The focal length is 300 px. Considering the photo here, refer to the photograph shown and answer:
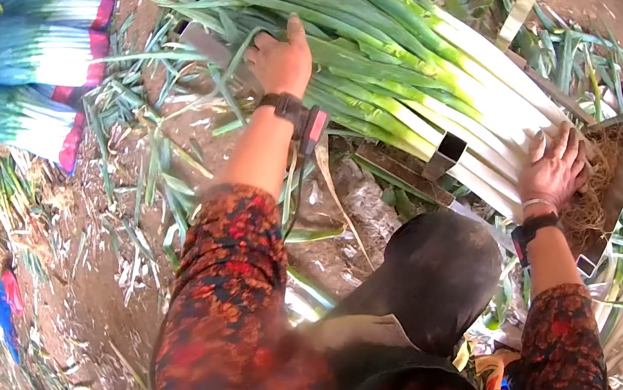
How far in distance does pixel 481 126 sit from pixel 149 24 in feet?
3.943

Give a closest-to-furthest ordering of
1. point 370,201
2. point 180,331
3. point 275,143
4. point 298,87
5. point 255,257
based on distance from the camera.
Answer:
1. point 180,331
2. point 255,257
3. point 275,143
4. point 298,87
5. point 370,201

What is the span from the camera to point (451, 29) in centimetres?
40.2

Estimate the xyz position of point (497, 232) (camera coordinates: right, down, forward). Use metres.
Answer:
(0.334, 0.064, 0.470)

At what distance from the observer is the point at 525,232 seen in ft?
1.180

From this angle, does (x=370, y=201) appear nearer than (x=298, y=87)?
No

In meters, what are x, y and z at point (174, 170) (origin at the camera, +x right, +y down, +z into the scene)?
(-0.433, -0.079, 0.890)

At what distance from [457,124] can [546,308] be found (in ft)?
0.953

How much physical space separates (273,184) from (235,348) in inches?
7.78

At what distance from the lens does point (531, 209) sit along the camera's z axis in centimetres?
35.8

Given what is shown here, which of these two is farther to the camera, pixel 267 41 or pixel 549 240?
pixel 267 41

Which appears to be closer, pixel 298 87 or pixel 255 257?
pixel 255 257

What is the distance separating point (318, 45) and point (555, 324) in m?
0.476

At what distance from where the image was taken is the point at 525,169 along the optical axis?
1.224ft

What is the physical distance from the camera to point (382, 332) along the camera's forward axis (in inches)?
11.29

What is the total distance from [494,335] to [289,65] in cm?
76.5

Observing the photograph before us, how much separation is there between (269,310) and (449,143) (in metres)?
0.220

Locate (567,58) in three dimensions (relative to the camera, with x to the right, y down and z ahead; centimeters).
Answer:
(67.7, -39.2, 54.0)

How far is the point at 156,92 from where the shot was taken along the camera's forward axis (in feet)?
3.050

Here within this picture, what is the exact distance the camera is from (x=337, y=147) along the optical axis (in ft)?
2.454

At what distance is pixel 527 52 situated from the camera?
0.536m

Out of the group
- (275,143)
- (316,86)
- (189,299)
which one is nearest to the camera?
(189,299)

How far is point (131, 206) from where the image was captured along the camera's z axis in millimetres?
966
